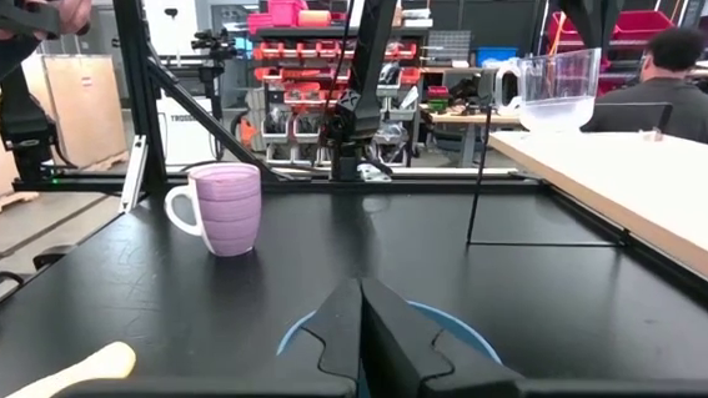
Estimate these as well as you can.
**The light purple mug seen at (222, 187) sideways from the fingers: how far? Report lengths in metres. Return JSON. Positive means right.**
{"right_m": -0.124}

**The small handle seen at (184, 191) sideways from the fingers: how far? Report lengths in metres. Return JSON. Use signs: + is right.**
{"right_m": -0.179}

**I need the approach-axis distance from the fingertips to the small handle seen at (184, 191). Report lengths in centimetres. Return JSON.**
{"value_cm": 38.9}

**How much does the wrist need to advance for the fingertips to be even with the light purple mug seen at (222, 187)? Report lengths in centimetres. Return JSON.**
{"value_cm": 36.4}

